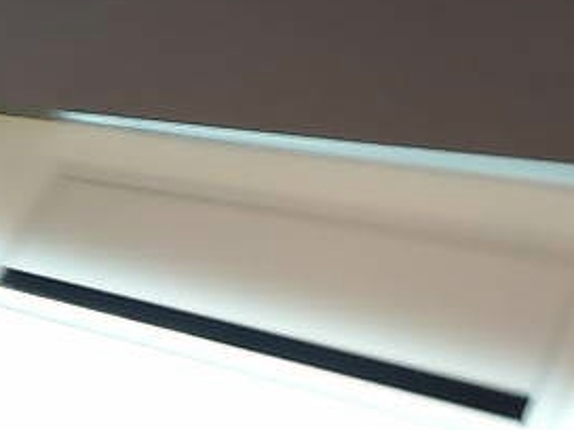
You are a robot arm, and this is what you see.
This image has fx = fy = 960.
more distant: the spot at pixel column 410, row 161 or the spot at pixel column 89, row 188 = The spot at pixel column 89, row 188.
viewer distance to the spot at pixel column 383, row 397 = 0.48 m.
depth reading for the spot at pixel column 112, row 395 = 0.54 m.
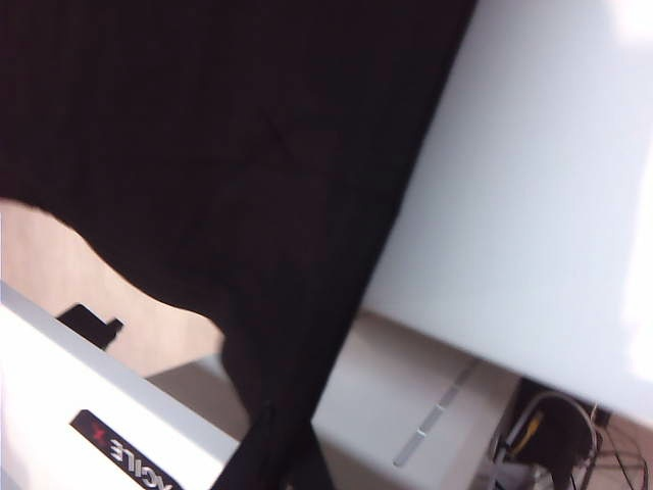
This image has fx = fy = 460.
viewer distance to the worktop at pixel column 531, row 226 = 0.14 m.
depth reading for the spot at pixel column 484, row 233 = 0.14 m.
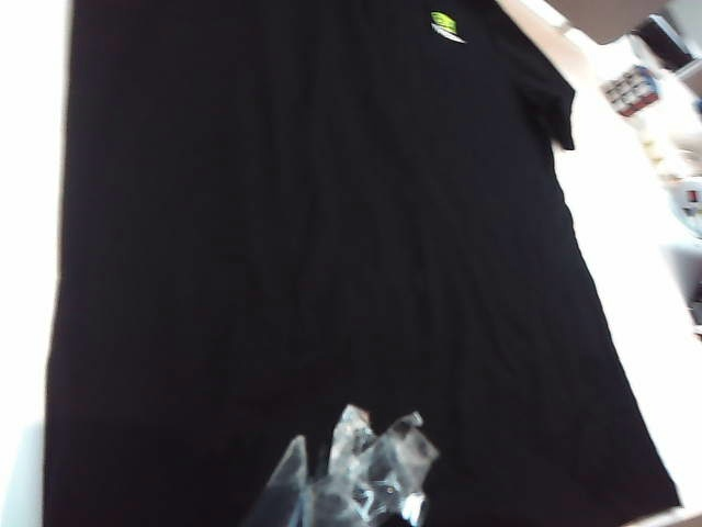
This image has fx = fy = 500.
viewer distance to the spot at pixel column 272, row 432 = 0.24 m.
depth reading for the small yellow-green chest logo at pixel column 444, row 24 = 0.55 m.
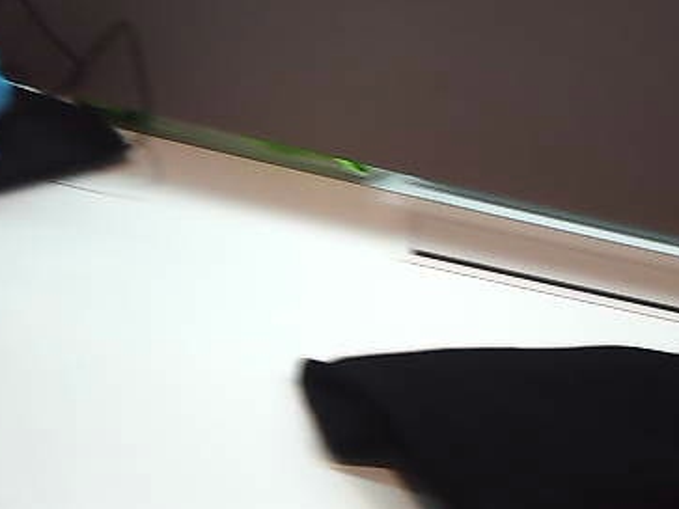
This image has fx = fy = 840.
viewer distance to the spot at pixel column 351, row 15 = 0.72 m.
depth reading for the spot at pixel column 221, row 422 = 0.41 m.
